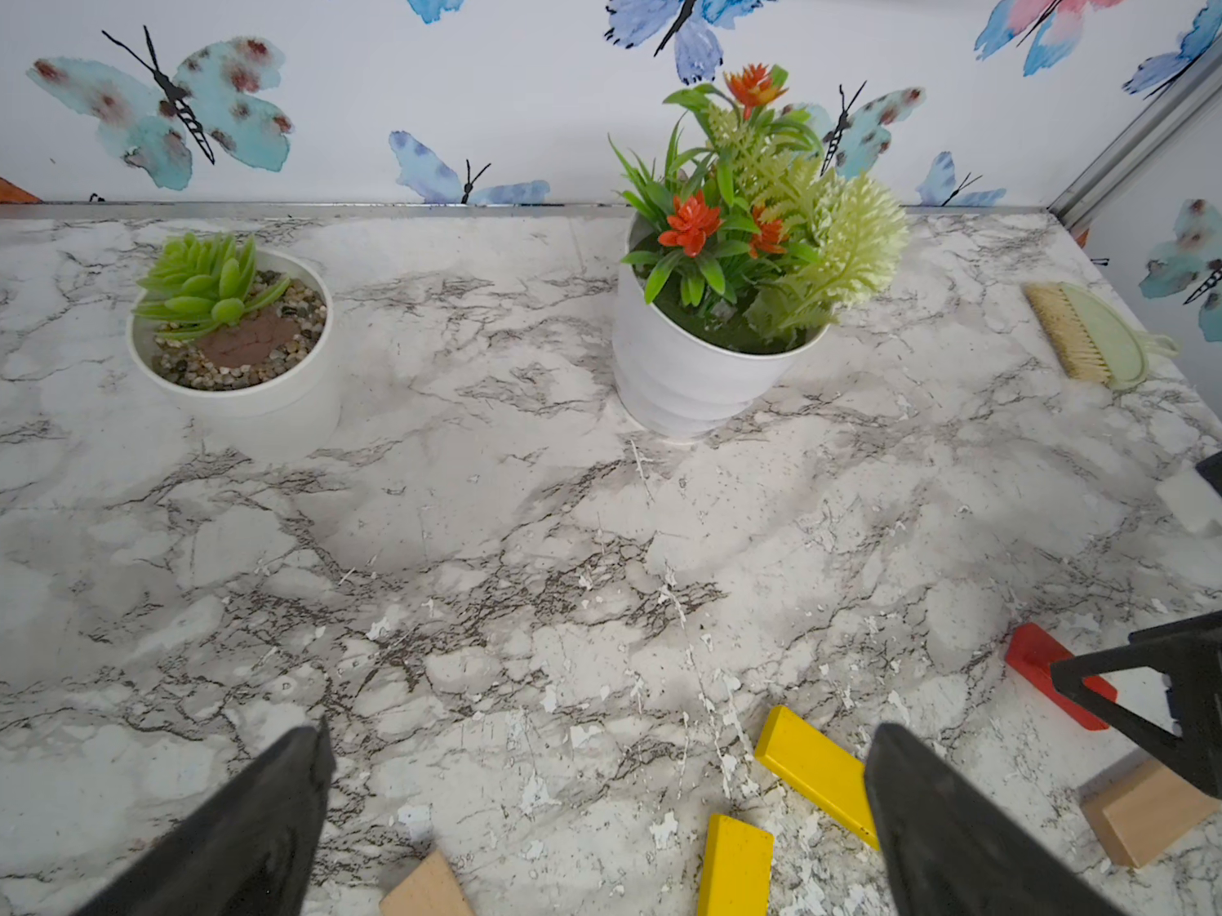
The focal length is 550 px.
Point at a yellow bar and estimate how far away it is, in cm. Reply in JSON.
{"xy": [799, 754], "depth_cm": 30.0}
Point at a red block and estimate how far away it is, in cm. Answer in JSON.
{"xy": [1033, 648], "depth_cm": 35.8}
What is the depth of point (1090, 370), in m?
0.507
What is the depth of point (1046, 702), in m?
0.357
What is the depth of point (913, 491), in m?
0.416
